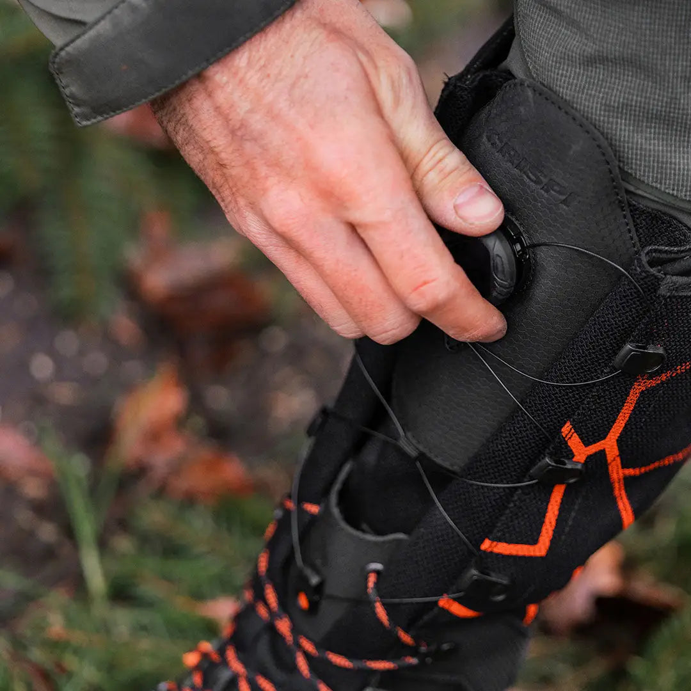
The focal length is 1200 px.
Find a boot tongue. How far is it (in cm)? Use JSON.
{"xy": [540, 314], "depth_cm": 45.2}
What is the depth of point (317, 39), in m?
0.417
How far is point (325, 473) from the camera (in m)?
0.543
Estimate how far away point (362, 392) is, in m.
0.527
